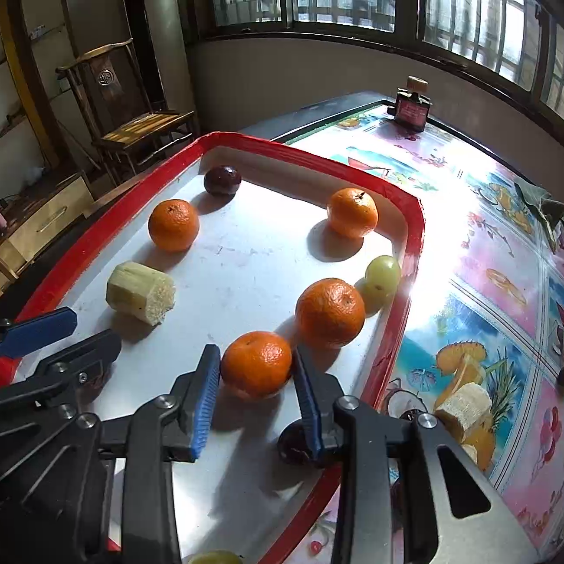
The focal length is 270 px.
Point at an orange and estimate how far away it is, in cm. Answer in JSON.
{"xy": [331, 314], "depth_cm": 12.3}
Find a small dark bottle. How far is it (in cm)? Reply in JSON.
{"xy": [413, 104], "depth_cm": 29.0}
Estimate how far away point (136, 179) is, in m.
0.78
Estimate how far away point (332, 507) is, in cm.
9.6
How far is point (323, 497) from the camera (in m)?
0.08
